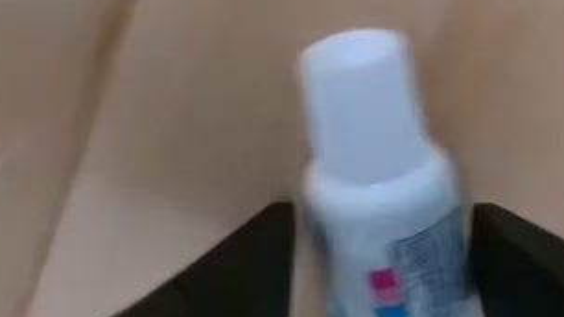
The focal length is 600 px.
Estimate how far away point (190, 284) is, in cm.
7.4
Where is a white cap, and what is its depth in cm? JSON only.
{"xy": [354, 87], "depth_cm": 8.7}
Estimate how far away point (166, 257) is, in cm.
9.9
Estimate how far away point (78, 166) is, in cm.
9.1
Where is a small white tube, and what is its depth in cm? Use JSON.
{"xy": [380, 292], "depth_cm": 9.4}
